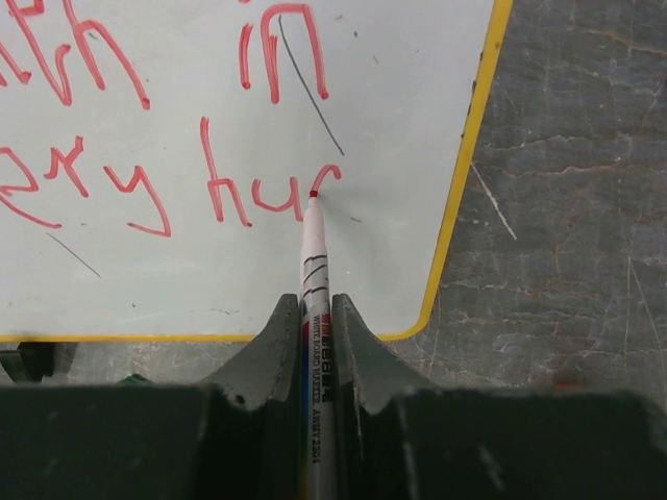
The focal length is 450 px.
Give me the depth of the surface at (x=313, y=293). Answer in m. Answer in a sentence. It's 0.134 m away.
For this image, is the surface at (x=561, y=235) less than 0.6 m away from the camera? yes
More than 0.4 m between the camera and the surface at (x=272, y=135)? no
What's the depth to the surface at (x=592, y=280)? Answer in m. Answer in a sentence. I'd estimate 0.290 m.
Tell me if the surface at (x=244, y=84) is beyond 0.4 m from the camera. no
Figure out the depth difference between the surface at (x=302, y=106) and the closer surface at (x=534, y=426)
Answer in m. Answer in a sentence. The surface at (x=302, y=106) sits 0.121 m further back.
